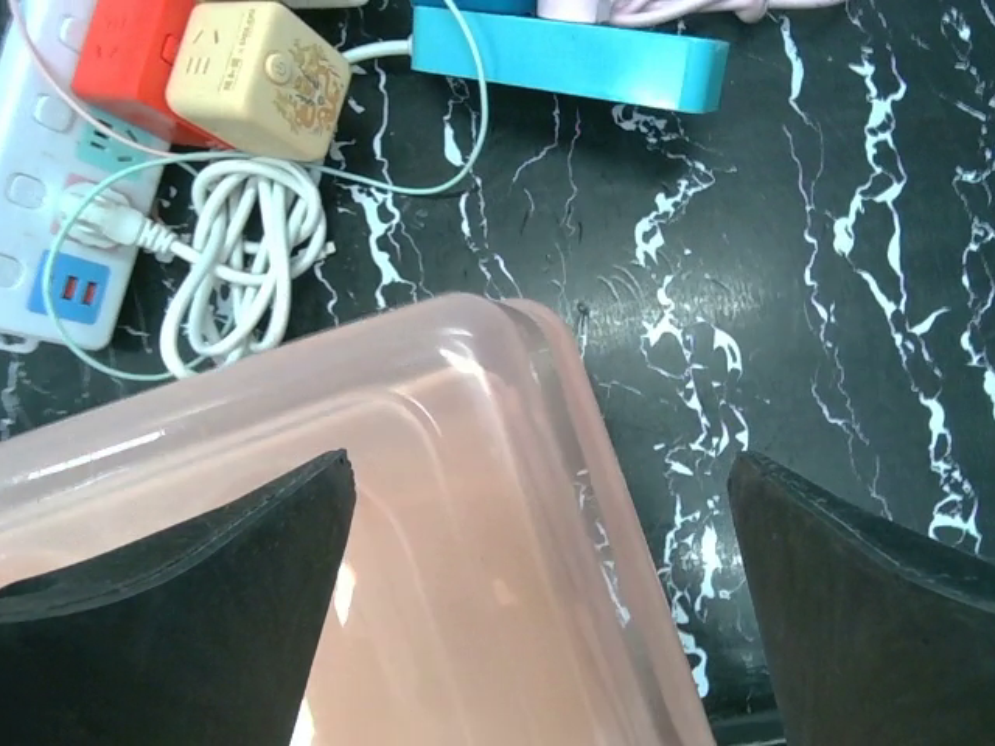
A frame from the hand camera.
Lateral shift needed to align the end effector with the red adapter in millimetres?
Left 192 mm
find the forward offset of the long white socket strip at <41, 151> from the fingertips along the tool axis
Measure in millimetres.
227 mm
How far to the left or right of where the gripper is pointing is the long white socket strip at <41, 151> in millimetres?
Left 251 mm
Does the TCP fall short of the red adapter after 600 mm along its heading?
No
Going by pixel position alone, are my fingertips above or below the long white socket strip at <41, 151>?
Below
